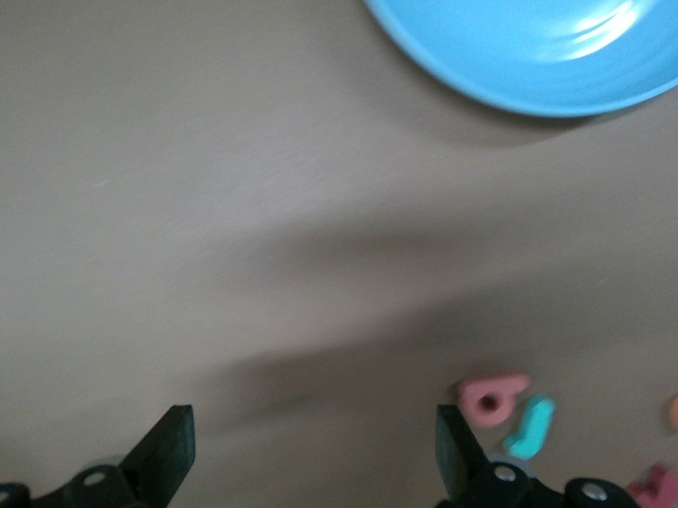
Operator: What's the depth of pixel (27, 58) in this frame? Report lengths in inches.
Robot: 7.7 inches
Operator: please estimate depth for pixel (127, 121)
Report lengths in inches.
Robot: 7.9 inches
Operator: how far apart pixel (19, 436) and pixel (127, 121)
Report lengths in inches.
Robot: 6.9 inches
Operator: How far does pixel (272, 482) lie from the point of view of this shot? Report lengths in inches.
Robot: 8.7 inches
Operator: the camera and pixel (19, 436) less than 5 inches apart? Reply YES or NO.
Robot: NO
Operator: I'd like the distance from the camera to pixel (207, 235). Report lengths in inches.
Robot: 8.1 inches
